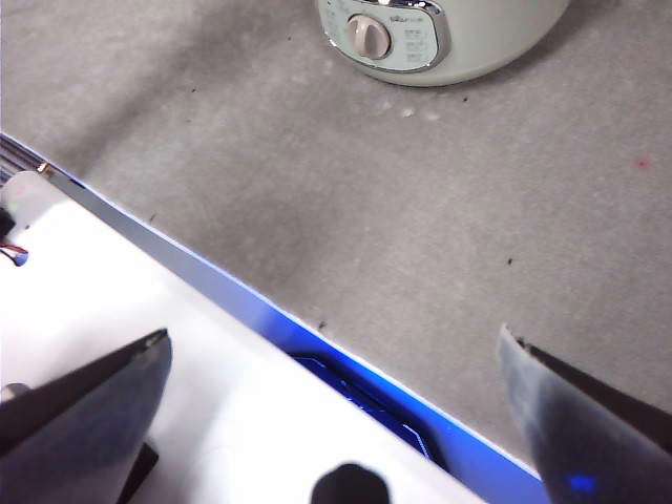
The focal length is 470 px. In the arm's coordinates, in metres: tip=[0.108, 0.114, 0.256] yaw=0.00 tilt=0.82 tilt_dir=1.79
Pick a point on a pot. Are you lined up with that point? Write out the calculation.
Pot: at (440, 43)
Where the gripper would land if it went straight down: (414, 416)
Offset right in the image ≈ 0.041 m
Offset up in the image ≈ 0.271 m
Image right, in the arm's axes = (cos(yaw), sin(yaw)) = (cos(0.00), sin(0.00)) = (1.000, 0.000)
Image up, in the arm's axes = (-sin(yaw), cos(yaw)) = (0.000, 1.000)
Move = offset right × image right + offset up × image up = 0.041 × (1.000, 0.000) + 0.271 × (0.000, 1.000) = (0.041, 0.271) m
Goal = tip + move = (0.108, 0.114) + (0.041, 0.271) = (0.149, 0.385) m
Length of the move = √(0.041² + 0.271²) = 0.274 m
Lined up (within 0.02 m)? 0.274 ≥ 0.02, so no
